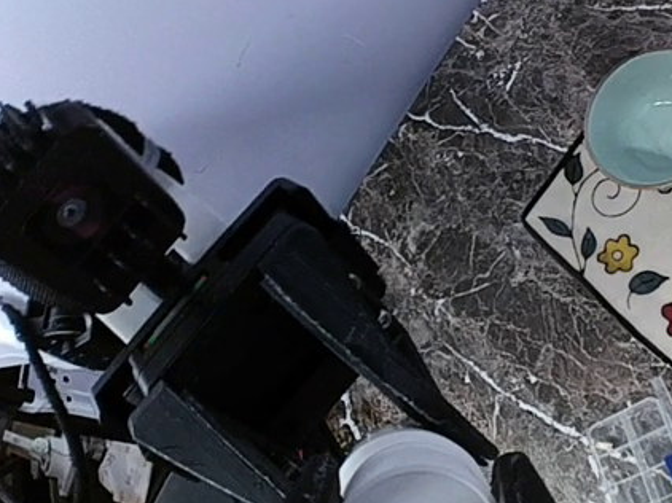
Prompt: With pixel x increasing to the right, is the image centre's x minus the teal bowl at (x=658, y=112)'s x-coordinate positive or negative?
Response: Negative

Prompt: Turning the photo upside down by flipping it top to bottom, on which side would the teal bowl at (x=658, y=112) appear, right or left?
Response: Right

